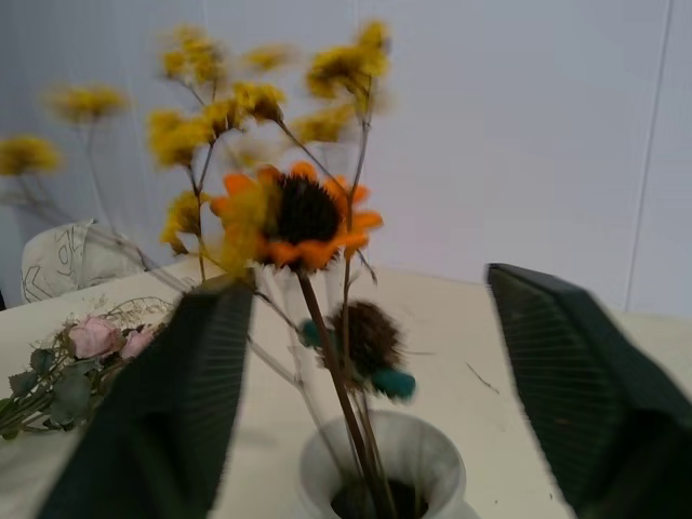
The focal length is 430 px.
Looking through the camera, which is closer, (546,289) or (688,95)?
(546,289)

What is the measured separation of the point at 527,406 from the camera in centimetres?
8.2

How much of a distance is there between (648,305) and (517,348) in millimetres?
581

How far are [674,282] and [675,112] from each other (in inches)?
7.95

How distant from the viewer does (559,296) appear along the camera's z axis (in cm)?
7.7

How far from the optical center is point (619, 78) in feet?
1.620

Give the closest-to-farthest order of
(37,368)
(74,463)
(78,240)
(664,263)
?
(74,463)
(37,368)
(664,263)
(78,240)

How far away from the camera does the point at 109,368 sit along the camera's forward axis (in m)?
0.376

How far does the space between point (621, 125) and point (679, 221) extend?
0.132 m

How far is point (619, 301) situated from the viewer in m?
0.560

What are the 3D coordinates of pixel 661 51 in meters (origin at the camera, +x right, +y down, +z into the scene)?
(0.355, -0.230, 0.465)

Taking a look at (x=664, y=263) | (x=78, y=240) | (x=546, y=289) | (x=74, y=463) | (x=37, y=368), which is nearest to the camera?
(x=74, y=463)

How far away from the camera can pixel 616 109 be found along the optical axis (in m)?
0.504

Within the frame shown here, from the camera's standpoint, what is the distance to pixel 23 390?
1.166 ft

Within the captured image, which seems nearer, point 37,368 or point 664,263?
point 37,368

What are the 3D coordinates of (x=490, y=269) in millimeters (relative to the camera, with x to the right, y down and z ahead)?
(38, 3, 107)

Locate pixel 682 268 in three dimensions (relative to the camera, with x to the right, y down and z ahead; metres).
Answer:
(0.415, 0.012, 0.509)

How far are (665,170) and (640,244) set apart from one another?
9.3cm

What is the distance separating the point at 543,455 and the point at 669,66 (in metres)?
0.565

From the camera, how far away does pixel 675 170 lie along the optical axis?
1.599 ft

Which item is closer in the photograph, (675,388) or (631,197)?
(675,388)

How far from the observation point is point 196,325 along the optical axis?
0.074m

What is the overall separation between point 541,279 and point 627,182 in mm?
544
